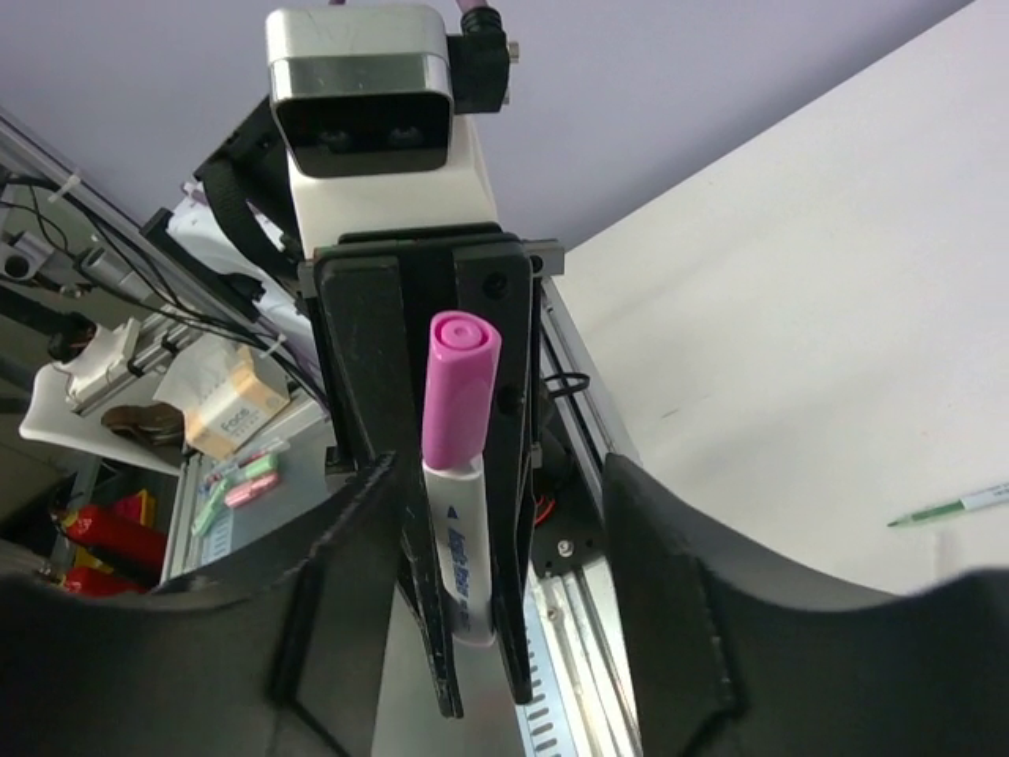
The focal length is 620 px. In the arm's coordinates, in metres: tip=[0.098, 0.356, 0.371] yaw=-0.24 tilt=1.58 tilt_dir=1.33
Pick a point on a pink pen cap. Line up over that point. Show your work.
Pink pen cap: at (464, 350)
Where the gripper would land: (785, 737)
Offset right in the picture ~ 0.022 m (measured parallel to the ground, though from here the point appears left of the landing spot)
Offset up in the picture ~ -0.013 m (measured parallel to the ground, though from here the point appears above the landing spot)
Picture right, in the arm's axes = (cos(yaw), sin(yaw)) = (cos(-0.24), sin(-0.24)) = (0.971, -0.238)
Picture up, in the arm's axes = (-sin(yaw), cos(yaw)) = (0.238, 0.971)
Move = offset right * picture right + offset up * picture up = 0.022 * (0.971, -0.238) + (-0.013) * (0.238, 0.971) = (0.018, -0.018) m
New position = tip + move = (0.098, 0.356) + (0.018, -0.018) = (0.116, 0.338) m
Length of the move = sqrt(0.018**2 + (-0.018)**2) = 0.025 m
Already lined up (within 0.02 m)? 0.025 >= 0.02, so no
